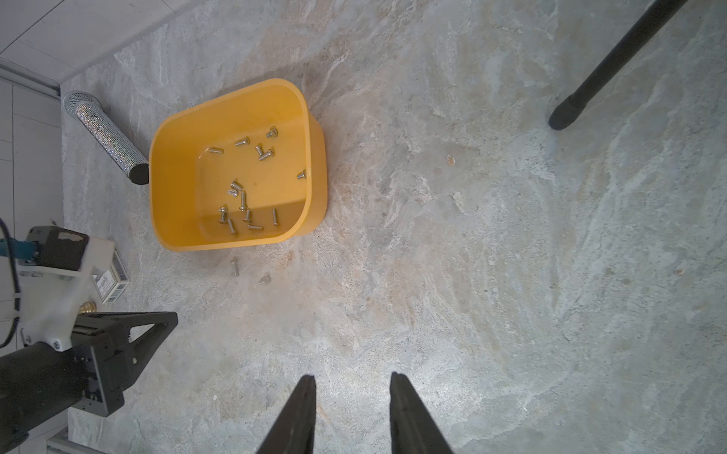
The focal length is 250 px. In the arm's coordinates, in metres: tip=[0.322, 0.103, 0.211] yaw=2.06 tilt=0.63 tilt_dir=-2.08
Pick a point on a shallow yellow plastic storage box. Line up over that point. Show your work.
Shallow yellow plastic storage box: at (193, 175)
Where the gripper would land: (421, 300)
Gap right in the image ≈ -0.347 m
Gap up in the image ≈ 0.162 m
Image right, in the arm's axes = (cos(yaw), sin(yaw)) = (cos(2.06), sin(2.06)) = (-0.470, 0.883)
Image up, in the arm's axes = (-sin(yaw), cos(yaw)) = (-0.883, -0.470)
Move = gap right × image right + gap up × image up = -0.347 × (-0.470, 0.883) + 0.162 × (-0.883, -0.470) = (0.020, -0.383) m
New position = tip + move = (0.322, 0.103) + (0.020, -0.383) = (0.342, -0.280) m
Distance to move = √(0.020² + (-0.383)²) = 0.384 m
Lined up before moving (within 0.02 m)? 0.384 ≥ 0.02, so no
